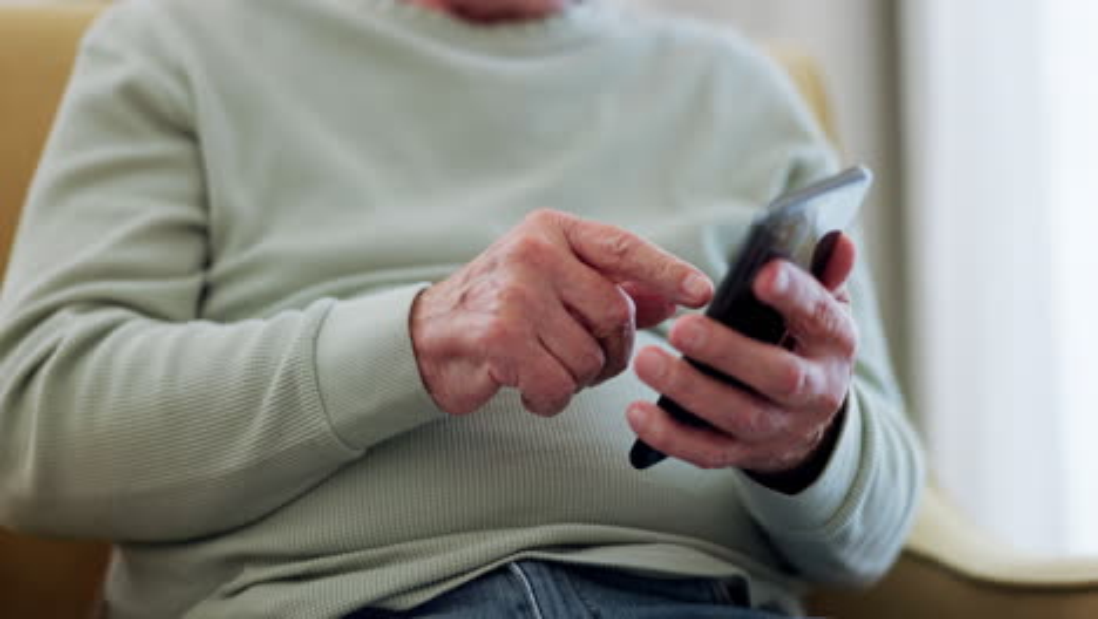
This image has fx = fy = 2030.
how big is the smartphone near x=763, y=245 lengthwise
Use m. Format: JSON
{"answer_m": 0.150}
